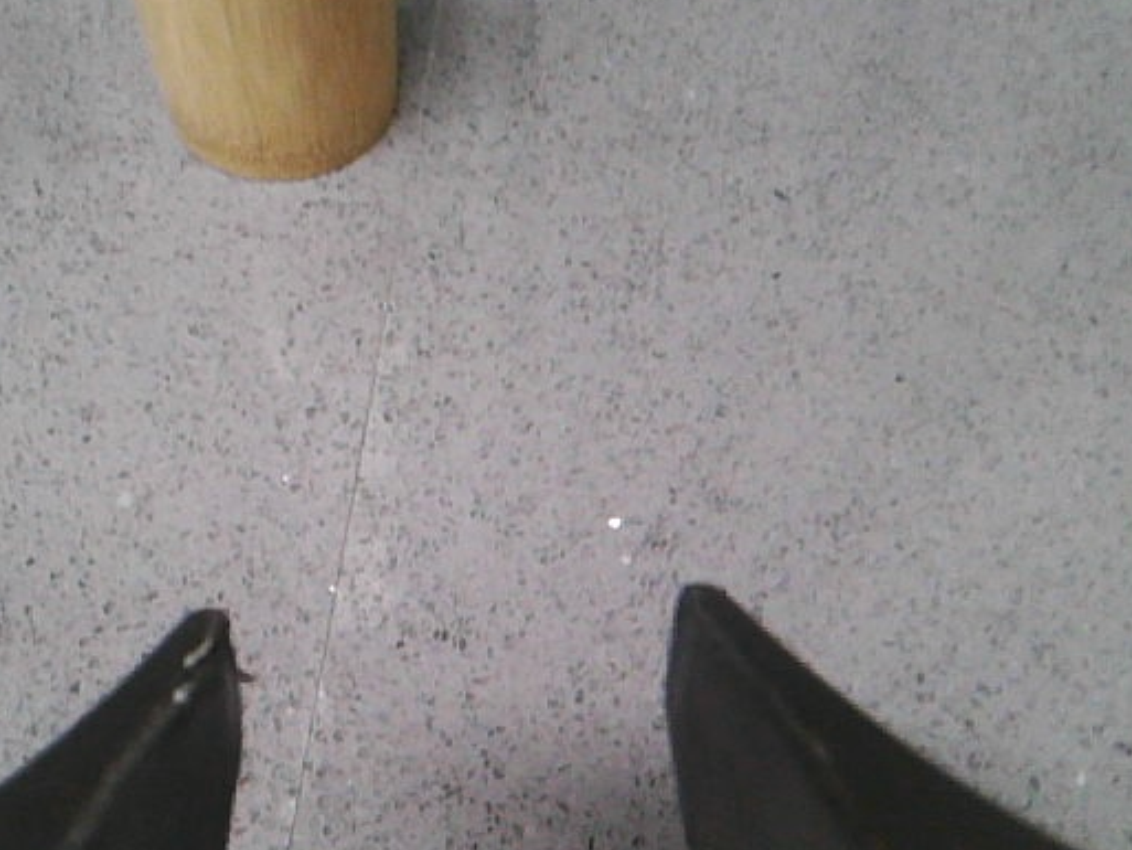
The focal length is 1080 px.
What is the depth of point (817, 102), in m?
0.379
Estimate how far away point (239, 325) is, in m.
0.327
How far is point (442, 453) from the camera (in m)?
0.306
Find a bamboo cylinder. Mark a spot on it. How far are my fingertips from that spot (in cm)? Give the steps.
Where the fingertips would meet: pixel (473, 681), depth ≈ 11.7 cm
Bamboo cylinder: pixel (254, 16), depth ≈ 29.7 cm
Forward = object depth - fingertip depth = 29.7 - 11.7 = 18.0 cm
Right of the fingertips ≈ -5.5 cm
Down from the fingertips ≈ -13.2 cm
Distance = √(forward² + right² + down²) = √(18.0² + (-5.5)² + (-13.2)²) = 23.0 cm
